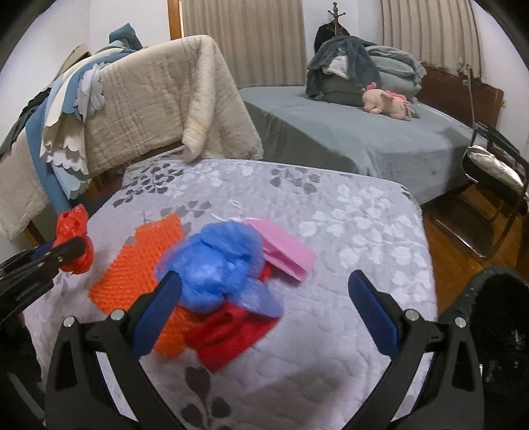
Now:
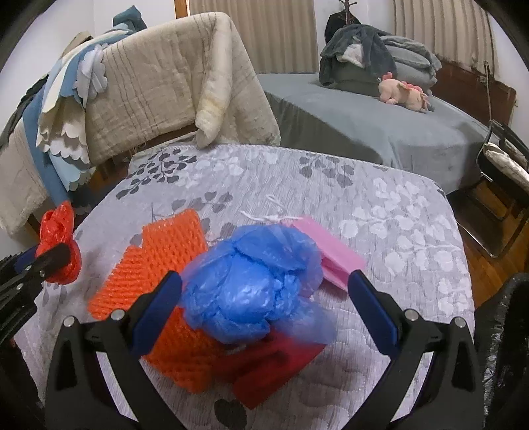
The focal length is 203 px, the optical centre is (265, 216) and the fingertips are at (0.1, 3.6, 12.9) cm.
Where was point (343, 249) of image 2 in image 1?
[296, 245]
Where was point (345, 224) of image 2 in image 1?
[304, 225]
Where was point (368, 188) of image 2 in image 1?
[331, 193]
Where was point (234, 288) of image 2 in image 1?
[197, 267]
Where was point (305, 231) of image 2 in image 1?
[258, 228]
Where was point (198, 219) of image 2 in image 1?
[180, 222]
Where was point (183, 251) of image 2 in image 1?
[167, 246]
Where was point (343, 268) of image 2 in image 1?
[292, 259]
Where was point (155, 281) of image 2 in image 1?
[144, 270]
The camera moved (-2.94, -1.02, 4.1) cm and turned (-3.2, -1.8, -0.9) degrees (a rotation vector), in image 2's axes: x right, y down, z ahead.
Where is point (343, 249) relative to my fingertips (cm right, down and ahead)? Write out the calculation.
In image 1: (296, 245)
Lens distortion: too large to triangulate
Depth ≈ 15.5 cm
Right of the camera ≈ 6.4 cm
Down from the camera ≈ 2.7 cm
From the fingertips = (right, down, depth) - fingertips = (6.4, 2.7, 15.5) - (0.1, 3.6, 12.9) = (6.3, -0.9, 2.6) cm
Between the fingers? no
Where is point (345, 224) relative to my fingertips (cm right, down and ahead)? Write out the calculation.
In image 1: (304, 225)
Lens distortion: too large to triangulate
Depth ≈ 20.8 cm
Right of the camera ≈ 8.7 cm
Down from the camera ≈ 0.9 cm
From the fingertips = (right, down, depth) - fingertips = (8.7, 0.9, 20.8) - (0.1, 3.6, 12.9) = (8.6, -2.7, 7.9) cm
Between the fingers? no
